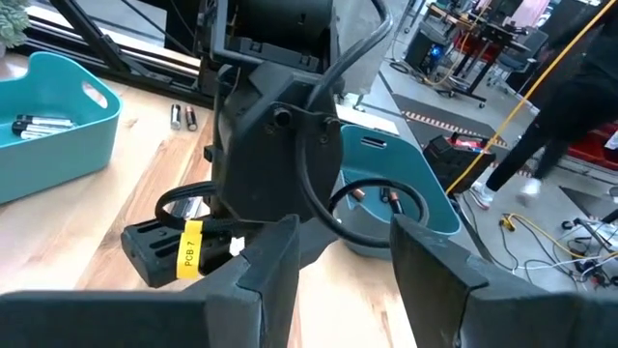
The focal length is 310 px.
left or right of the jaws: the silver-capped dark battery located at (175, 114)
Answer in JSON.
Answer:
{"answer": "left"}
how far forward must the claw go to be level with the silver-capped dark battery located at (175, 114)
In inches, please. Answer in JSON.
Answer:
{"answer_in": 15.0}
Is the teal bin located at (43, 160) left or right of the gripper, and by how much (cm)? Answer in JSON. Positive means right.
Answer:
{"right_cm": -26.3}
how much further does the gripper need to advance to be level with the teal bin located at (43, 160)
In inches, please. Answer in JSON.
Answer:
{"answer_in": 7.1}
